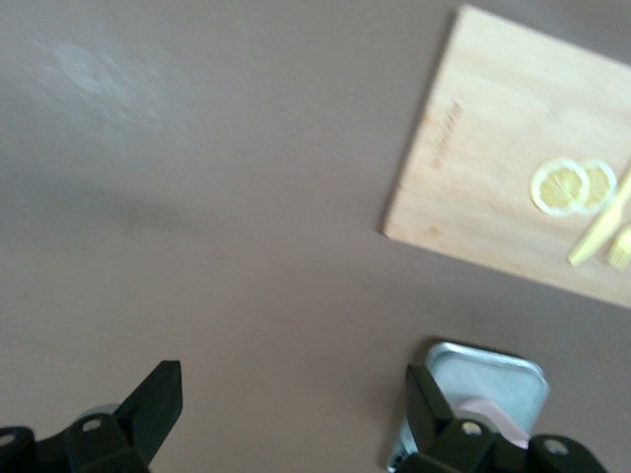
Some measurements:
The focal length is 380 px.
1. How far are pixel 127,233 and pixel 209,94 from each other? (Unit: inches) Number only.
7.0
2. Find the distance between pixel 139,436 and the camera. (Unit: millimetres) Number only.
116
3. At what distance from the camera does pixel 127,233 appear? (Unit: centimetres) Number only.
42.2
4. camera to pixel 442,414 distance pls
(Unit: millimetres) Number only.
115
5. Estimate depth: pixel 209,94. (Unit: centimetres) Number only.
39.2
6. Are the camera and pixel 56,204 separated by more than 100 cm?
no
